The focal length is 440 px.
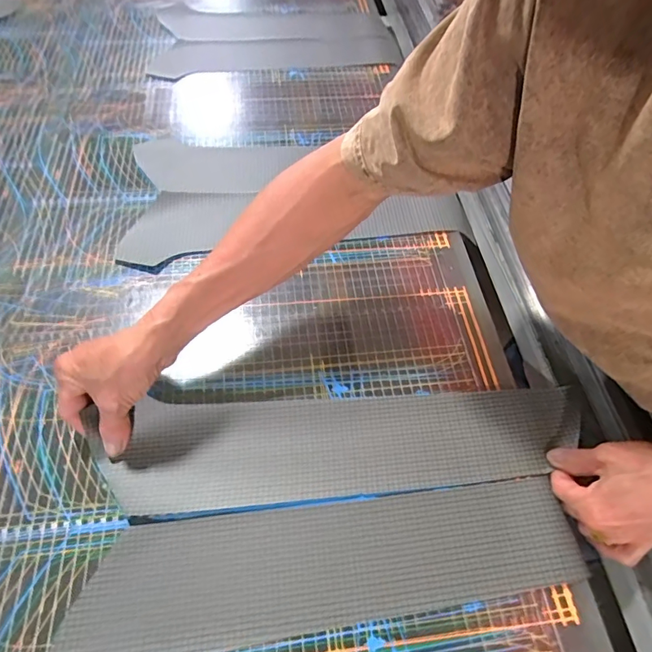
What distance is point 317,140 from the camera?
62.0 centimetres

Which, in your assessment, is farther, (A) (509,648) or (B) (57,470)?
(B) (57,470)

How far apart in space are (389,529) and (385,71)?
2.208 ft

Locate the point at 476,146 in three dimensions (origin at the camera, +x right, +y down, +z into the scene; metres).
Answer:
(0.097, -0.115, 0.281)

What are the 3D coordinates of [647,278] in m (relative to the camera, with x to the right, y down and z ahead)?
(0.183, -0.027, 0.250)

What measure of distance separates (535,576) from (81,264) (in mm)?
546

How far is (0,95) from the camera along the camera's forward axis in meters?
0.656

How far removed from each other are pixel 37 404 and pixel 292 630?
30.4 cm

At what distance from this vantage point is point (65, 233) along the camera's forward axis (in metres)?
0.522

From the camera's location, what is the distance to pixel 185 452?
39.3 centimetres

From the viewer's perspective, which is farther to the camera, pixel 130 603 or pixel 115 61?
pixel 115 61

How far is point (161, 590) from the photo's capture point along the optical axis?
34.1 centimetres

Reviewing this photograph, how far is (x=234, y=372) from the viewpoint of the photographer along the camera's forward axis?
436 millimetres

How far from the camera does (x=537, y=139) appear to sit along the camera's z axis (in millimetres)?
258

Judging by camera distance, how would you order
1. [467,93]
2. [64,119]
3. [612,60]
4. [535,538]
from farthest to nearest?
[64,119], [535,538], [467,93], [612,60]

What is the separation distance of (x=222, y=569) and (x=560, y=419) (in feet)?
1.106

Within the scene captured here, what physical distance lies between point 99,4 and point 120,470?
0.868m

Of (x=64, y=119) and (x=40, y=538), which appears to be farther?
(x=64, y=119)

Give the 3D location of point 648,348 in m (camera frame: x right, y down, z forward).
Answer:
(0.224, 0.015, 0.303)

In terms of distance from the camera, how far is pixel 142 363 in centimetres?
35.2

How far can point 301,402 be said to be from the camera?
421 millimetres

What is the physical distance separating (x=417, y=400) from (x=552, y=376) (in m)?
0.146

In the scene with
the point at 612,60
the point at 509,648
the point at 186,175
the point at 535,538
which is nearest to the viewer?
the point at 612,60
